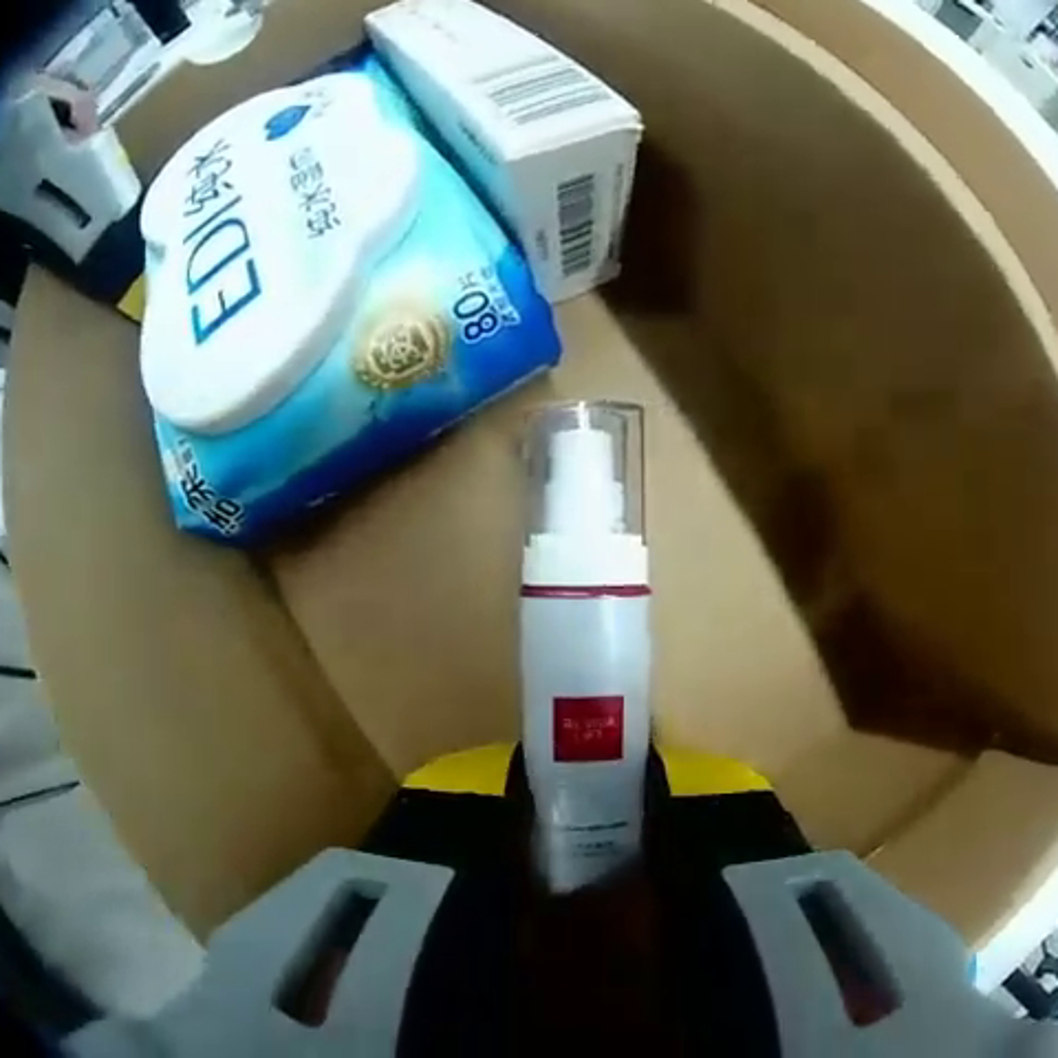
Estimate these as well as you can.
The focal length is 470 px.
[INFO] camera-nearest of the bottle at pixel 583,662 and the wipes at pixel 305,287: the wipes
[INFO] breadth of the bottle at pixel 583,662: 0.03 meters
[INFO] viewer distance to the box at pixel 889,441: 0.07 meters
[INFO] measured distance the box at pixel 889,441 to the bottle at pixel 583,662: 0.08 meters
